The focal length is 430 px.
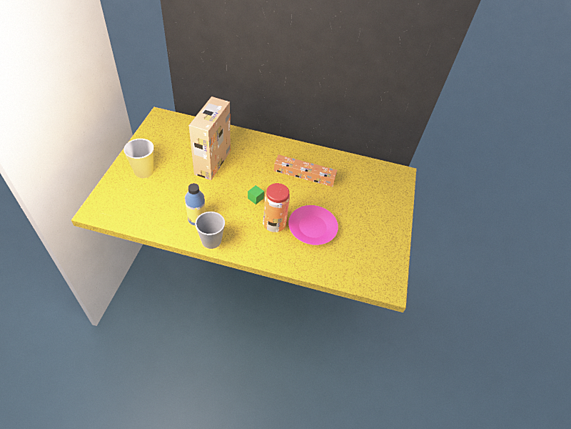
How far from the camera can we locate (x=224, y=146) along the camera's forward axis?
1409 millimetres

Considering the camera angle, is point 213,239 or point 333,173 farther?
point 333,173

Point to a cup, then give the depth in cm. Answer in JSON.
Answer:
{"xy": [140, 164], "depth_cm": 131.2}

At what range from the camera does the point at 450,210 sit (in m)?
2.454

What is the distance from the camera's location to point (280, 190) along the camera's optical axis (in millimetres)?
1191

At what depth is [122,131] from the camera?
1.666m

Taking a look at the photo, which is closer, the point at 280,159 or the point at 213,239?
the point at 213,239

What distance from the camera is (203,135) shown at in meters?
1.252

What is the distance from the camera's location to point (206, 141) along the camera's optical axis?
126.7cm

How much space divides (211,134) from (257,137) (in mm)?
300

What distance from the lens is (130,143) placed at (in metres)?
1.330

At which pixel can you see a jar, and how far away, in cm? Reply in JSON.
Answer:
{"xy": [276, 207], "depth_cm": 119.0}

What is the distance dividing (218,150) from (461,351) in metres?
1.405

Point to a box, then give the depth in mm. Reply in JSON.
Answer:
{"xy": [210, 137], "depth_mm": 1268}

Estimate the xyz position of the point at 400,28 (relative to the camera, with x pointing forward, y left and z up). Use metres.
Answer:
(1.344, -0.356, 0.577)

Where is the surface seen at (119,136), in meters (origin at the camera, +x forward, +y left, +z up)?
(1.653, 0.634, 0.298)

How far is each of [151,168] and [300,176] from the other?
18.66 inches

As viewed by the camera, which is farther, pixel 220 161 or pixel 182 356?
pixel 182 356

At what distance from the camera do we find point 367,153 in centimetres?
174.8

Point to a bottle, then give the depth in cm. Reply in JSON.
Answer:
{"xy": [194, 203], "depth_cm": 119.8}

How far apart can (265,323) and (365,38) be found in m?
1.231
